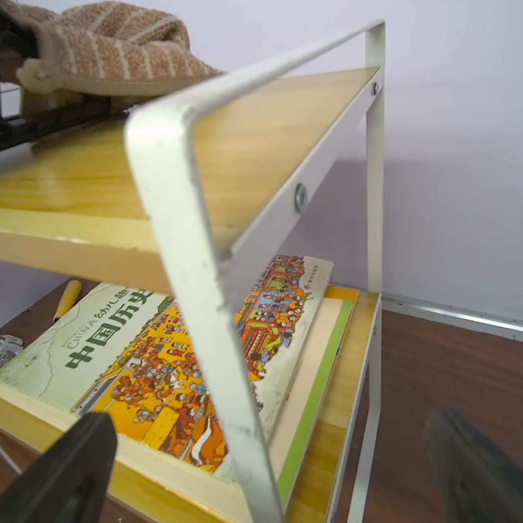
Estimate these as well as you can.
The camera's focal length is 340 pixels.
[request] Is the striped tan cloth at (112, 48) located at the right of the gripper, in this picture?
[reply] No.
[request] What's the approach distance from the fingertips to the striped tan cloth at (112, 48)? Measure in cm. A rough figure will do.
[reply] Around 14 cm.
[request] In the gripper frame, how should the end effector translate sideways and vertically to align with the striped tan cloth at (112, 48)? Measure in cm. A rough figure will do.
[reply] Left 8 cm, then up 9 cm.
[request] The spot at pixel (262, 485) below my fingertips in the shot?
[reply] Yes.
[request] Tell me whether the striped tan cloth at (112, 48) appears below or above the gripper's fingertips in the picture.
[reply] Above.
